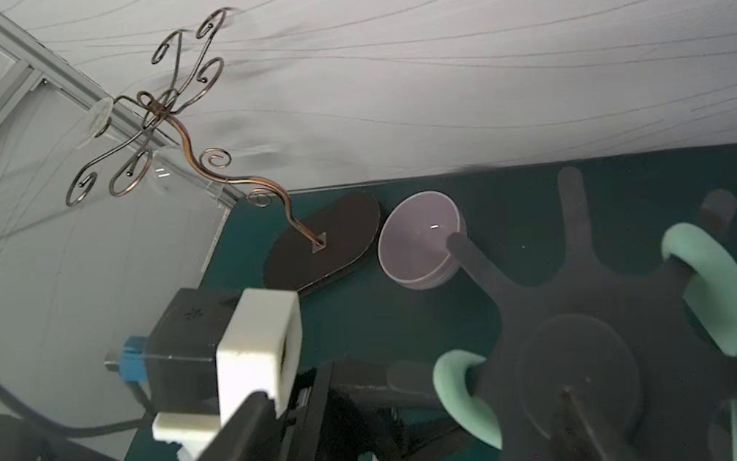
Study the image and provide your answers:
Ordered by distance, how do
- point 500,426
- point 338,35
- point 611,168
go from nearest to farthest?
point 500,426 < point 338,35 < point 611,168

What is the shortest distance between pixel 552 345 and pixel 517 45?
41.9 cm

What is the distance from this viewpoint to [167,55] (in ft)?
2.157

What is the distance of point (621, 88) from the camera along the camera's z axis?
1.601 feet

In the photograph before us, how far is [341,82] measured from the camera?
23.93 inches

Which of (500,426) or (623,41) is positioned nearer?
(500,426)

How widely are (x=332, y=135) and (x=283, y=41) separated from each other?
6.85 inches

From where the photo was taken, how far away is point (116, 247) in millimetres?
832

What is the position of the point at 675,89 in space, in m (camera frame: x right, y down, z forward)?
(0.316, -0.134, 0.468)

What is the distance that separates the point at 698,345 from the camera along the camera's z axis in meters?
0.114

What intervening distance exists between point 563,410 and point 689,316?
5.0cm

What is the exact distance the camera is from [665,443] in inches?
4.29

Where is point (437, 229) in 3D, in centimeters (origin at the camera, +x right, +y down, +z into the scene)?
(9.2, -0.5, 64.2)

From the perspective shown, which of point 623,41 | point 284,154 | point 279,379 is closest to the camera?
point 279,379

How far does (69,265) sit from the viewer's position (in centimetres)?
78.3

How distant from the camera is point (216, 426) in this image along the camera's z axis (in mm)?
215

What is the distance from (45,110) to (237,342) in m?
0.722

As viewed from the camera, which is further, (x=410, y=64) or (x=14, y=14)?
(x=14, y=14)

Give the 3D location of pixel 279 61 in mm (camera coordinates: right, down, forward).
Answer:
(-110, -200, 603)

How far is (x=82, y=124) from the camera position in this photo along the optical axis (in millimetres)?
778

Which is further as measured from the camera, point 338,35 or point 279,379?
point 338,35

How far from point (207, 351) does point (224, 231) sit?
2.605 ft

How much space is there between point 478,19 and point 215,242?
2.195 ft
